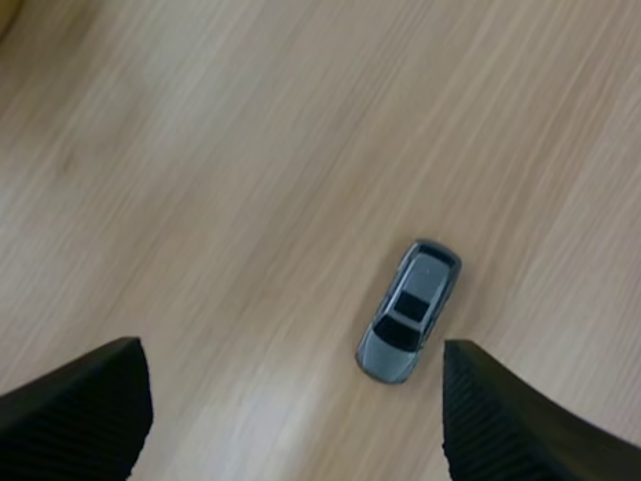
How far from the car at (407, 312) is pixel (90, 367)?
15.9 cm
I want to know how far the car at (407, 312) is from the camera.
23.5 cm
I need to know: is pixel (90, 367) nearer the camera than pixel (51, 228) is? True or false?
True
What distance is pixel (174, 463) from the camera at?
26.3 cm
